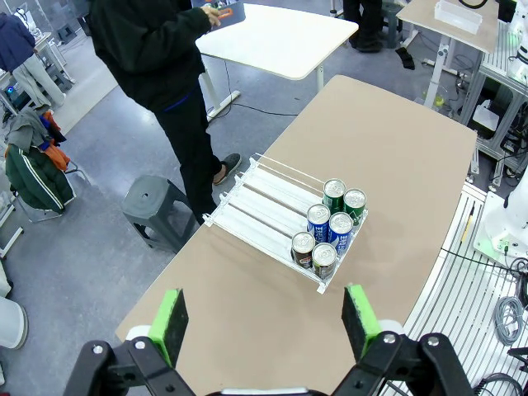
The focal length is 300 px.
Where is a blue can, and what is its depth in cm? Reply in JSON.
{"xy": [340, 227], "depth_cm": 61.5}
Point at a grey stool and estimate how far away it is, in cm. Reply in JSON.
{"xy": [151, 197], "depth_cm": 150.1}
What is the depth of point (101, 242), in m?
1.91
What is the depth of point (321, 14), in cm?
306.5
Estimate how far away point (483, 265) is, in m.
0.75
